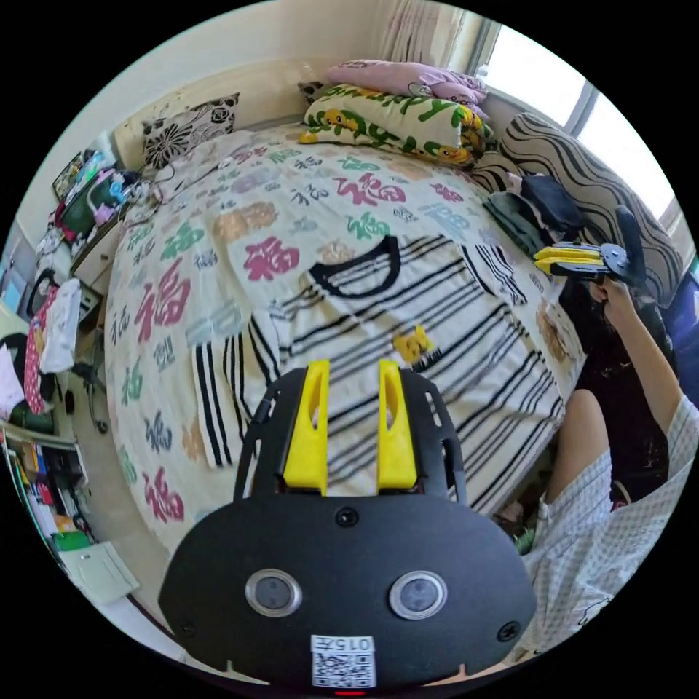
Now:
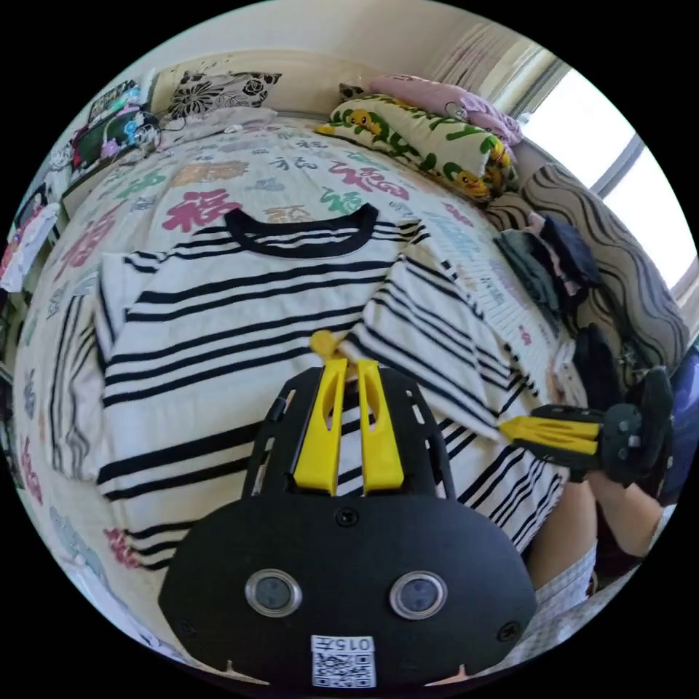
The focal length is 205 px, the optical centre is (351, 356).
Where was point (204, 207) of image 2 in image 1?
[270, 257]
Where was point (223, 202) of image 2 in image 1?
[281, 249]
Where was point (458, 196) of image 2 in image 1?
[444, 167]
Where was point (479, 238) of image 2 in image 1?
[469, 211]
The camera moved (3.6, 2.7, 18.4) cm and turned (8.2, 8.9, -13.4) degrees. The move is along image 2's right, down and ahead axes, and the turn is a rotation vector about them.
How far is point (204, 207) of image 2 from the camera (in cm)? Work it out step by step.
In image 1: (270, 257)
Lens distortion: too large to triangulate
Estimated depth ≈ 21.4 cm
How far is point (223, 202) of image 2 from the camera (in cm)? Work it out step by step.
In image 1: (281, 249)
Lens distortion: too large to triangulate
Estimated depth ≈ 23.0 cm
